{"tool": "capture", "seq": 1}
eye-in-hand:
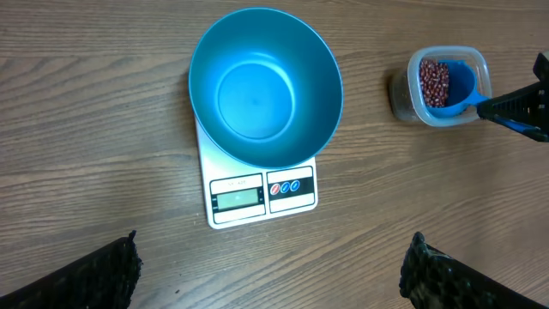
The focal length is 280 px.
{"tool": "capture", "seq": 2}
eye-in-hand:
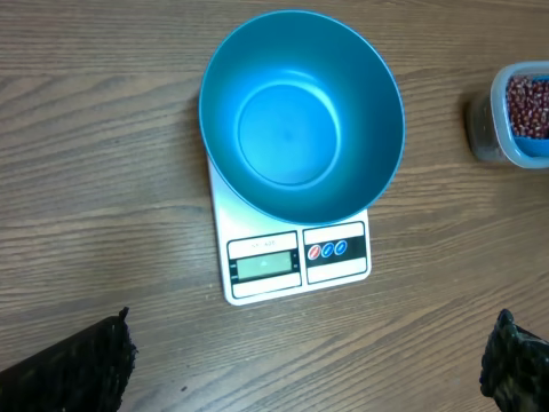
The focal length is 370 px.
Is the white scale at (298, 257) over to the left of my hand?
yes
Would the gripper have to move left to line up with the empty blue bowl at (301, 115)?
yes
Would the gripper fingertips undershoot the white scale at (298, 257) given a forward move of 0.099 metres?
yes
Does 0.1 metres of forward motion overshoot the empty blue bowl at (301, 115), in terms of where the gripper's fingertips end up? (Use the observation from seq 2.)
no
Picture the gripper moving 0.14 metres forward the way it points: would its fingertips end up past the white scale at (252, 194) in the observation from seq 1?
no
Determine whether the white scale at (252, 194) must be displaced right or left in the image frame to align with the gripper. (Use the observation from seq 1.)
right
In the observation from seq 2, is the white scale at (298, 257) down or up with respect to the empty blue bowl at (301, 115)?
down
